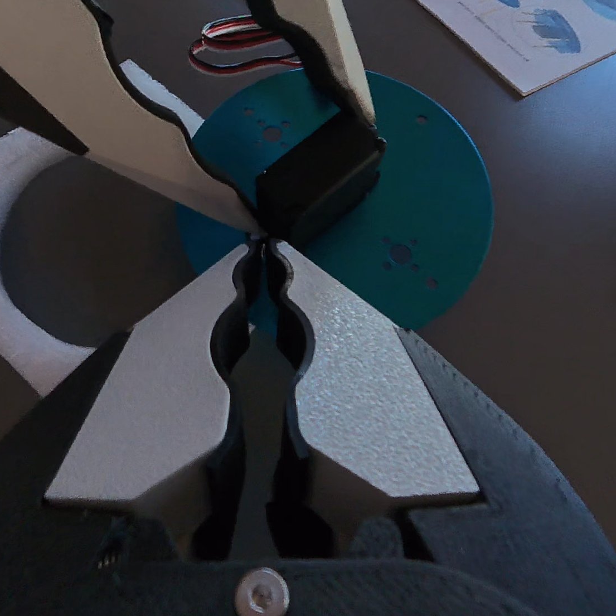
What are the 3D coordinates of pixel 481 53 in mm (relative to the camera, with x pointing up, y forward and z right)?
(144, 255, 96)

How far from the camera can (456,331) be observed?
0.183 metres

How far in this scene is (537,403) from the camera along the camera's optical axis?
0.583 feet

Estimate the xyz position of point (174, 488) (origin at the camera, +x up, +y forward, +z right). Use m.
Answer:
(-0.026, 0.066, -0.020)

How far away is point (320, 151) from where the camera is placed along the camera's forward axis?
0.457ft

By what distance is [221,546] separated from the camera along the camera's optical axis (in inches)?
5.45

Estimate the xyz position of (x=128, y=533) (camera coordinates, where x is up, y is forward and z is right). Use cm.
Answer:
(-3.0, 6.0, -2.4)

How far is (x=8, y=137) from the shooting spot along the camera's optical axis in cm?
16.2

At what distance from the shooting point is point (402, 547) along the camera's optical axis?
6.2 cm

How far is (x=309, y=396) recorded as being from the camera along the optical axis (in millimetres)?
82

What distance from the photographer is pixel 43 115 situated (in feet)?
0.342

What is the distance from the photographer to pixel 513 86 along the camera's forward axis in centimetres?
24.9
